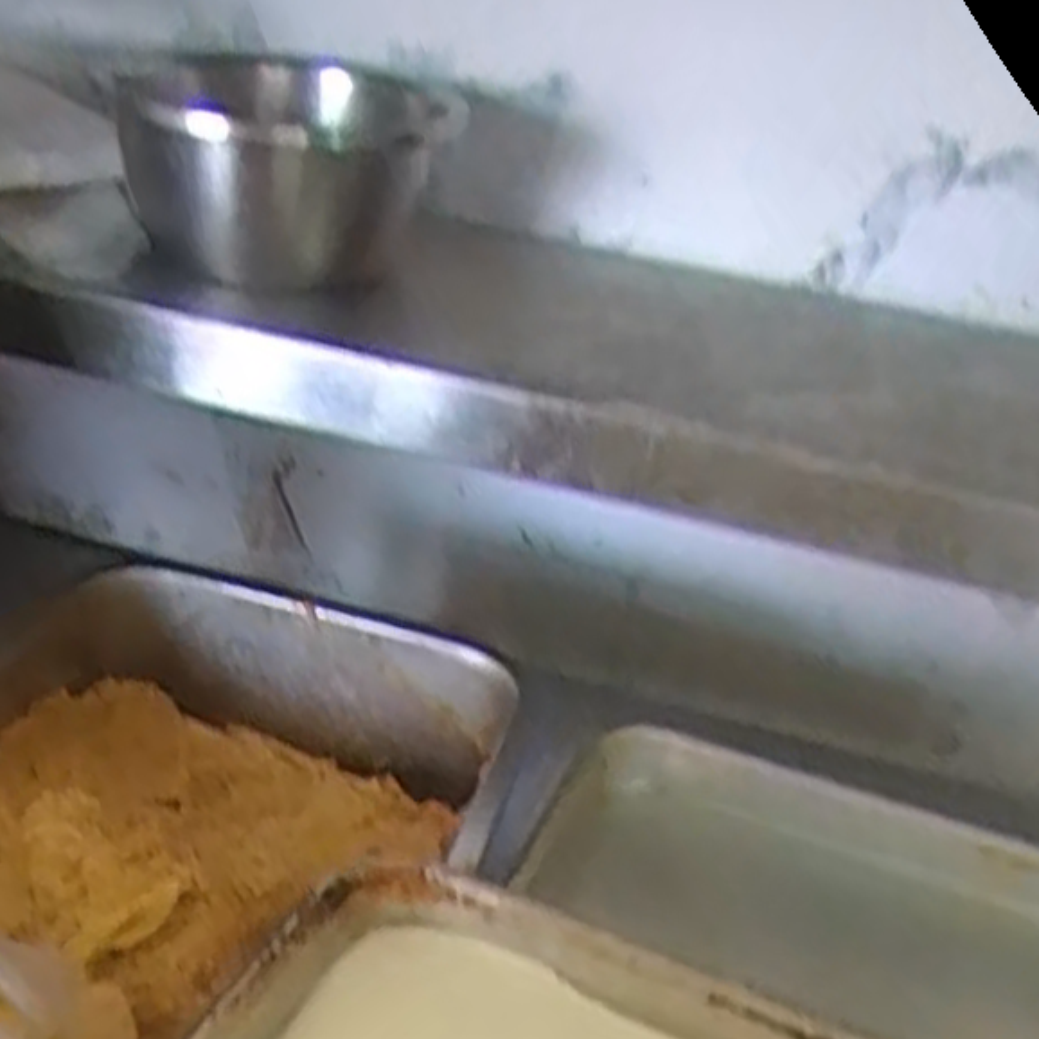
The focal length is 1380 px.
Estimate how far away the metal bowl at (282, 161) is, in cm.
78.4
